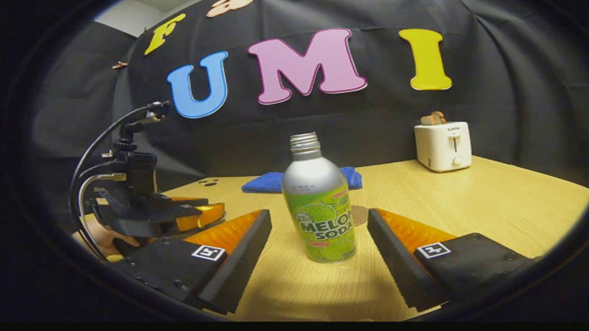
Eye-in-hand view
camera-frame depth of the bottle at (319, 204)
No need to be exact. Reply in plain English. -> Roughly 17 cm.
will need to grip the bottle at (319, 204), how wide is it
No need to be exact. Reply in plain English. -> Maybe 6 cm.
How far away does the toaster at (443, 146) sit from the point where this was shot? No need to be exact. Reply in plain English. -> It's roughly 45 cm from the lens.
